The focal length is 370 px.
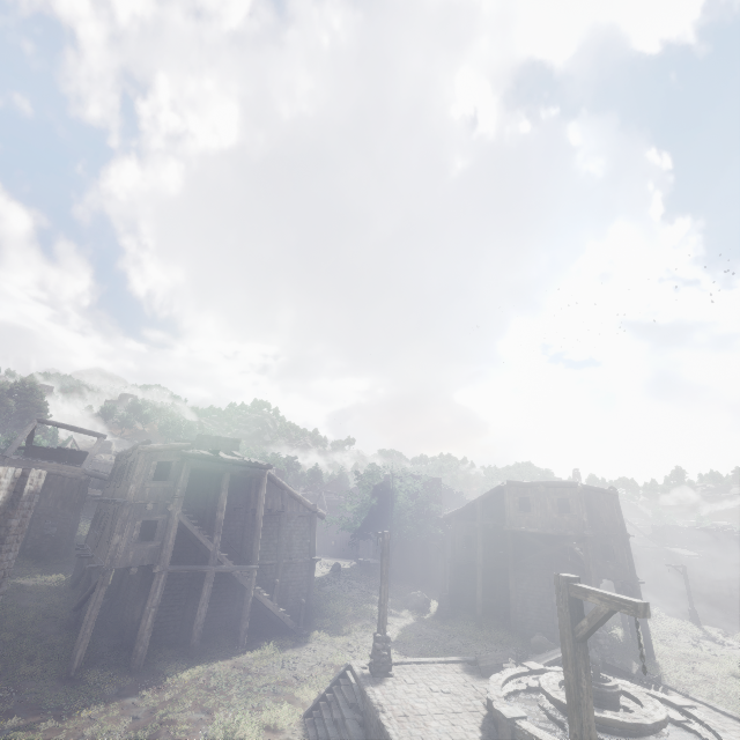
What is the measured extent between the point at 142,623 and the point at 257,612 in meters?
6.97

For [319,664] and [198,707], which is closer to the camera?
[198,707]

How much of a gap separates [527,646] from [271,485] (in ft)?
60.2

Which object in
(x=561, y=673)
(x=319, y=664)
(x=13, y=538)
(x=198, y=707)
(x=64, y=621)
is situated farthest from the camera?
(x=64, y=621)

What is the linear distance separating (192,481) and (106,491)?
6727 mm

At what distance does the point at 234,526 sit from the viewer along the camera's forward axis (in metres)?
22.5

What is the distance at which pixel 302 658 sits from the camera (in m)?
18.3

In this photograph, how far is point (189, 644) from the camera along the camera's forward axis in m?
19.0

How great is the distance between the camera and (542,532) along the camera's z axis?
2384 centimetres

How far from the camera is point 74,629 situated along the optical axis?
18.7 m

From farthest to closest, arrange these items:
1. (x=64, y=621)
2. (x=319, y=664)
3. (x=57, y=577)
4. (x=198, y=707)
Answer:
(x=57, y=577), (x=64, y=621), (x=319, y=664), (x=198, y=707)

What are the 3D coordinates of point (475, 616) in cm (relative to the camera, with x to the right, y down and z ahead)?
(736, 1717, 2573)

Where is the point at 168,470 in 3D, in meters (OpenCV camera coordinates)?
(-11.52, 5.71, 21.12)

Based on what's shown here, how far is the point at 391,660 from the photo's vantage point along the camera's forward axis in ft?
44.8

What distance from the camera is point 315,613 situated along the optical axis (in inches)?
969

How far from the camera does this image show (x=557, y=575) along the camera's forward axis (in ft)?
20.7

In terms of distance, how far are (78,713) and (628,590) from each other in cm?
3083

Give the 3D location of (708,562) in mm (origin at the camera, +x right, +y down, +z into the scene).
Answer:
(48560, 27642, 53125)

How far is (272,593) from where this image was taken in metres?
20.9

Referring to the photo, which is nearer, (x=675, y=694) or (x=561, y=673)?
(x=561, y=673)

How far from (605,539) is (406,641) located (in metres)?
14.4

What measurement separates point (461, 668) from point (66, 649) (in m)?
16.6

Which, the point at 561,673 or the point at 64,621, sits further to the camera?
the point at 64,621
